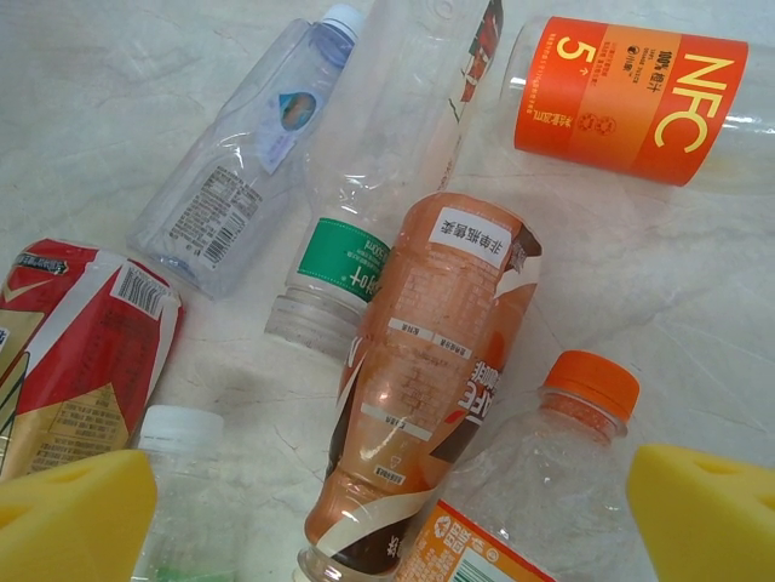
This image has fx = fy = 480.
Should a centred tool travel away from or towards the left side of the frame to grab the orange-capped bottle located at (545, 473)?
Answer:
Away from
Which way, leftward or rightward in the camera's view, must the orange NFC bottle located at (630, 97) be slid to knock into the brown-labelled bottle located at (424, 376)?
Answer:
Leftward
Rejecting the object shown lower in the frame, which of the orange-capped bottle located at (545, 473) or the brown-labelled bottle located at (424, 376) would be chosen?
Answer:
The brown-labelled bottle
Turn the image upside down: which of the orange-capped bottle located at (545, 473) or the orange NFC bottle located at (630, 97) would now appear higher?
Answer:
The orange-capped bottle
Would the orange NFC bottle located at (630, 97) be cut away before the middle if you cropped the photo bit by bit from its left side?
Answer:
No
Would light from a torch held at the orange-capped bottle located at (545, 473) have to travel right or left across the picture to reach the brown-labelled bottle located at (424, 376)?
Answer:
Left
